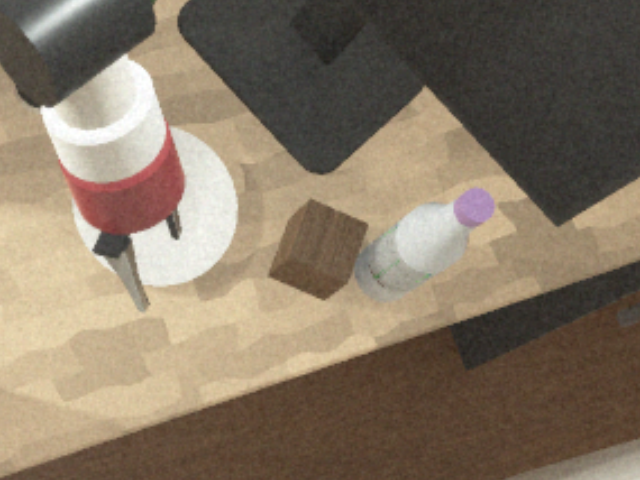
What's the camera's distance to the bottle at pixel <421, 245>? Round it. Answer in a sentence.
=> The camera depth at the bottle at pixel <421, 245> is 1.4 metres.
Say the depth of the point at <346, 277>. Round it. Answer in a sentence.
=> The camera sees the point at <346, 277> at a depth of 1.5 metres.
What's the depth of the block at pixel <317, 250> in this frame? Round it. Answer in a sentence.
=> The distance between the camera and the block at pixel <317, 250> comes out to 1.5 metres.
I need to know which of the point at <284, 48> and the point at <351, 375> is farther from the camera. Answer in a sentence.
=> Of the point at <284, 48> and the point at <351, 375>, the camera is farther from the point at <351, 375>.
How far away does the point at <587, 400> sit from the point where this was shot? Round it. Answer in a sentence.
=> The estimated depth of the point at <587, 400> from the camera is 2.6 metres.
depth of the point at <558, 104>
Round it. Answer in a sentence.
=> Measured from the camera, the point at <558, 104> is 1.4 metres away.
